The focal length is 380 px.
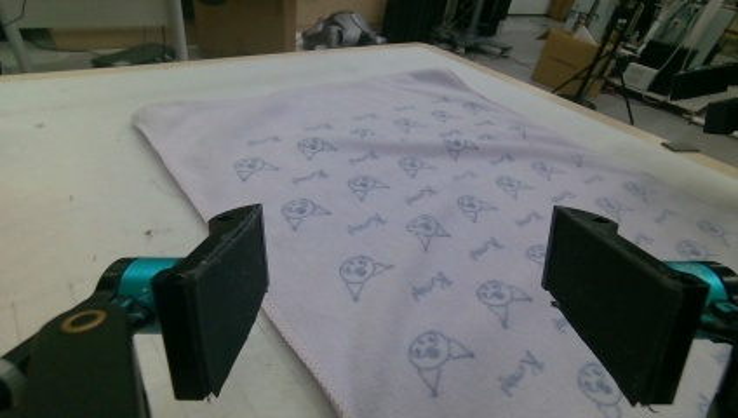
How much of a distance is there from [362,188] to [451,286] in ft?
0.32

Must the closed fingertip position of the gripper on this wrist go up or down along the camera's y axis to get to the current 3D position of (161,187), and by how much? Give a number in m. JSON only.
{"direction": "up", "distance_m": 0.021}

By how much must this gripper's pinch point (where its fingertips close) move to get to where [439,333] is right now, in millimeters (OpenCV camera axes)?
(24, 52, 68)

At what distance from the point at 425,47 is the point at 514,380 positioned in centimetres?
56.9

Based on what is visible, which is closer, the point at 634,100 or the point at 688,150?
the point at 688,150

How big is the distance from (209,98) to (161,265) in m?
0.31

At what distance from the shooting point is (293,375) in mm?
154

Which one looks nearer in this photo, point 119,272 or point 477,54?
point 119,272

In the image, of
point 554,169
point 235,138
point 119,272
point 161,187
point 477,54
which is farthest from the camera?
point 477,54

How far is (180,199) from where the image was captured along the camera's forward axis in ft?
0.76

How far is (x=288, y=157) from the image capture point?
11.28 inches

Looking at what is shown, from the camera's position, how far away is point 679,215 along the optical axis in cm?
30.9

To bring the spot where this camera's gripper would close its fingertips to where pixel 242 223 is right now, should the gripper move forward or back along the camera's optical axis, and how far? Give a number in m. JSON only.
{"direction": "back", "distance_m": 0.025}

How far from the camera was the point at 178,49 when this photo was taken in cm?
177.1

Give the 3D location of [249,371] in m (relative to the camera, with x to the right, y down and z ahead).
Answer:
(-0.049, 0.066, 0.153)

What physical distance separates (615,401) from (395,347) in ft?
0.33

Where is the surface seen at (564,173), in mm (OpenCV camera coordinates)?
(174, -32, 336)

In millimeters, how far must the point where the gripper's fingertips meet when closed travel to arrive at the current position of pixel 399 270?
101

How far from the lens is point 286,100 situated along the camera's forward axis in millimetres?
372

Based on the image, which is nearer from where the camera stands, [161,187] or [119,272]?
[119,272]

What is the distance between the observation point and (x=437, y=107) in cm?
41.5

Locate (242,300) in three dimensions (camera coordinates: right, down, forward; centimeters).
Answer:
(-2.8, 2.0, 8.3)

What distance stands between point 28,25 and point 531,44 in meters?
3.98

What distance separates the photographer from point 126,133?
0.28 metres

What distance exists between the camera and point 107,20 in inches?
62.00

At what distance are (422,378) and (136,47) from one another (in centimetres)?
248.4

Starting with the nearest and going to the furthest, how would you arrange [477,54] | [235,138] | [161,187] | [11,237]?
1. [11,237]
2. [161,187]
3. [235,138]
4. [477,54]
